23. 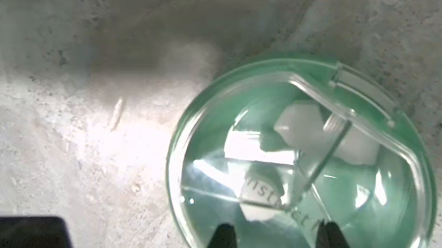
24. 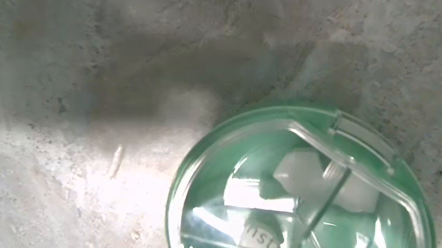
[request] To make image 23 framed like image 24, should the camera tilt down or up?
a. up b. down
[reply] a.
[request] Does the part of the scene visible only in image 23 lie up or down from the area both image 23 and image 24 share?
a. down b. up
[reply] a.
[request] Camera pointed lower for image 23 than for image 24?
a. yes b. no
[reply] a.
